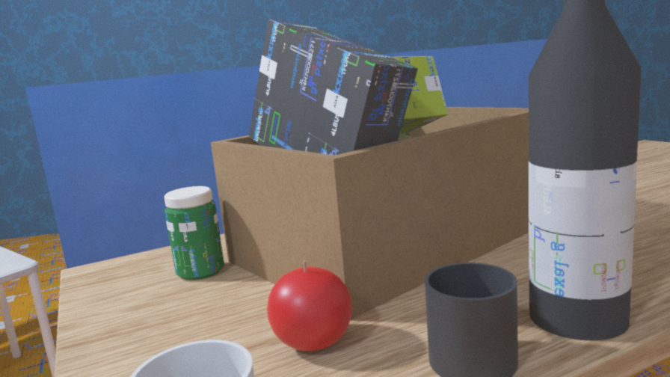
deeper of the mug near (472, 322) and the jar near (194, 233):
The jar.
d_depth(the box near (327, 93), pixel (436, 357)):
5.0 in.
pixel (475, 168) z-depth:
25.5 in.
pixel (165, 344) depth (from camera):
20.9 in.
